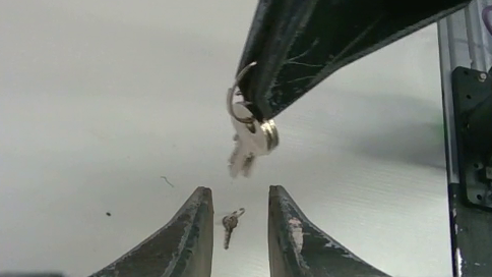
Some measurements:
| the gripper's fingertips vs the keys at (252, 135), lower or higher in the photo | lower |
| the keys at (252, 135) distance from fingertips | 2 cm |
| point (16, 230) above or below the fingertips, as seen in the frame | below |
